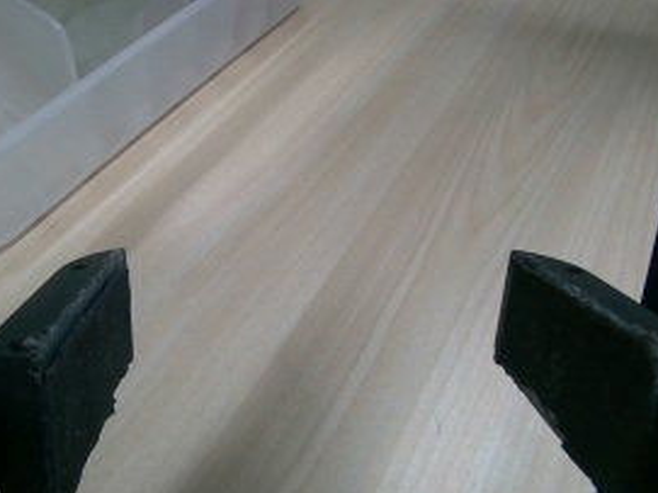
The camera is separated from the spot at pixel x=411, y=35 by twenty-eight centimetres.
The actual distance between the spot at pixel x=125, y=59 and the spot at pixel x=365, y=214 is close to ten centimetres.
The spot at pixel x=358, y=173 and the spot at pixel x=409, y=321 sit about seven centimetres from each other.
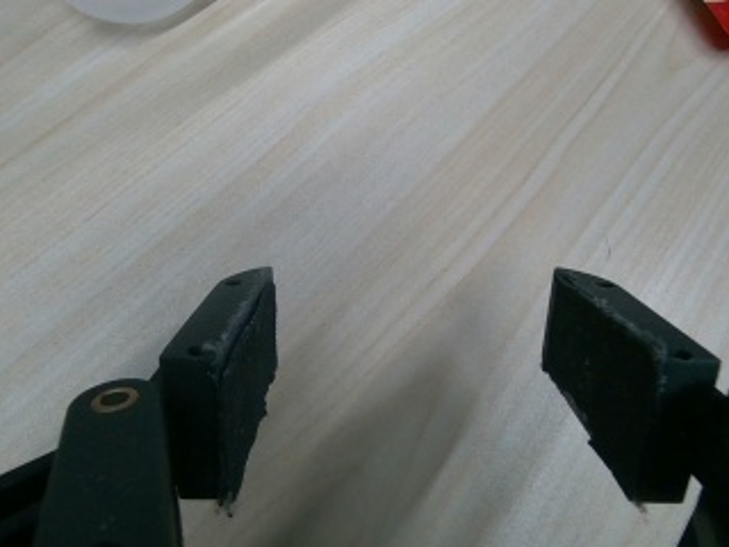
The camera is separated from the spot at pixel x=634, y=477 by seven centimetres.
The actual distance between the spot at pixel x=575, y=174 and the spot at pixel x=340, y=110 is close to eight centimetres.
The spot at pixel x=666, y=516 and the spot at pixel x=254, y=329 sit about ten centimetres from each other.
